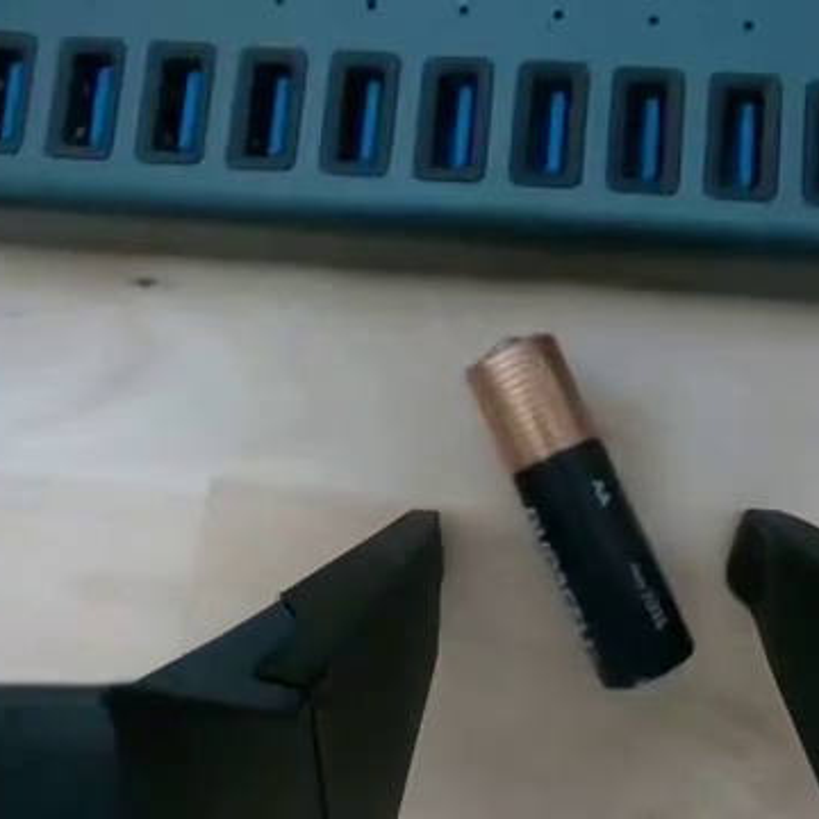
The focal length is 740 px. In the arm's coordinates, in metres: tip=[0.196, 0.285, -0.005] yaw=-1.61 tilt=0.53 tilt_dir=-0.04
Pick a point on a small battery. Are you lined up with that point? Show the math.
Small battery: pixel (522, 378)
Where the gripper would land: (589, 544)
Gap right in the picture ~ -0.011 m
Gap up in the picture ~ 0.021 m
Picture right, in the arm's axes = (cos(yaw), sin(yaw)) = (cos(-1.61), sin(-1.61)) = (-0.039, -0.999)
Picture up, in the arm's axes = (-sin(yaw), cos(yaw)) = (0.999, -0.039)
Move = gap right * picture right + gap up * picture up = -0.011 * (-0.039, -0.999) + 0.021 * (0.999, -0.039) = (0.021, 0.010) m
New position = tip + move = (0.196, 0.285) + (0.021, 0.010) = (0.217, 0.295) m
Distance to move = sqrt(0.021**2 + 0.010**2) = 0.023 m
Lined up (within 0.02 m)? 0.023 >= 0.02, so no
